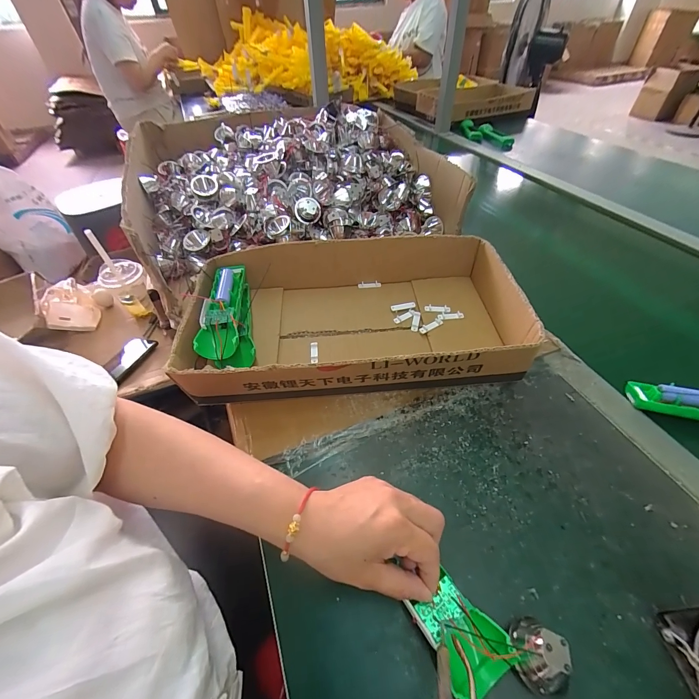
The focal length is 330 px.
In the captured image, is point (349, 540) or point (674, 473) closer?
point (349, 540)

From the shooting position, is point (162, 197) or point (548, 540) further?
point (162, 197)

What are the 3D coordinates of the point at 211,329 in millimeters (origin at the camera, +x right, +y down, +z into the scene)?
(-167, -24, 392)

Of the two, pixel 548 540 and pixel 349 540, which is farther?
pixel 548 540

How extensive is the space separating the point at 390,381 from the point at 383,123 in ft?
1.620

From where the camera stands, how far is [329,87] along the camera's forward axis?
0.918 m

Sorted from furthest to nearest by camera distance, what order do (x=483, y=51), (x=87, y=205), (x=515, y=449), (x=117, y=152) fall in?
1. (x=483, y=51)
2. (x=117, y=152)
3. (x=87, y=205)
4. (x=515, y=449)

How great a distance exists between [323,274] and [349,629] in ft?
1.347

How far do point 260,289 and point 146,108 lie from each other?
964 mm

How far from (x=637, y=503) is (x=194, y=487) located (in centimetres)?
38.4

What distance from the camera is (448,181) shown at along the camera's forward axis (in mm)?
528

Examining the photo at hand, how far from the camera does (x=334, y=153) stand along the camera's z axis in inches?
21.43

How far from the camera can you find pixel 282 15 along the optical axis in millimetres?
764

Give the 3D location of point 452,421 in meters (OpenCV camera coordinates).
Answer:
(0.117, 0.082, 0.372)

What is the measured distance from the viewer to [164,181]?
57.8 centimetres

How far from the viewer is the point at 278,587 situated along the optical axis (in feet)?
0.898

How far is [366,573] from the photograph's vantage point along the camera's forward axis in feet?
0.744

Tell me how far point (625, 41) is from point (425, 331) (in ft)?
8.092

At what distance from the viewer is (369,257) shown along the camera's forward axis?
47.3 centimetres

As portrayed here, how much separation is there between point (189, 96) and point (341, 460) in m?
1.247

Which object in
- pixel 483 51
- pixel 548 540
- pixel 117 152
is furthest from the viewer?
pixel 483 51

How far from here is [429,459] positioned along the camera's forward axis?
1.136ft

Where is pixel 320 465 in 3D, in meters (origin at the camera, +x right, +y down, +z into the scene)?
(-0.031, 0.125, 0.352)
